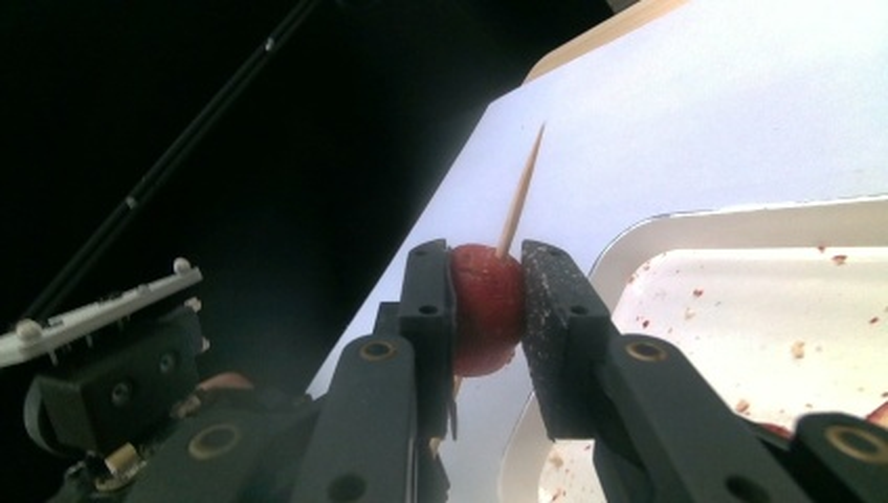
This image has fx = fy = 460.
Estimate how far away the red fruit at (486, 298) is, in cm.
10.1
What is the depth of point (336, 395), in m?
0.06
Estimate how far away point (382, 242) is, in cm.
117.5
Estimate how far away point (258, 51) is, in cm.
108.9
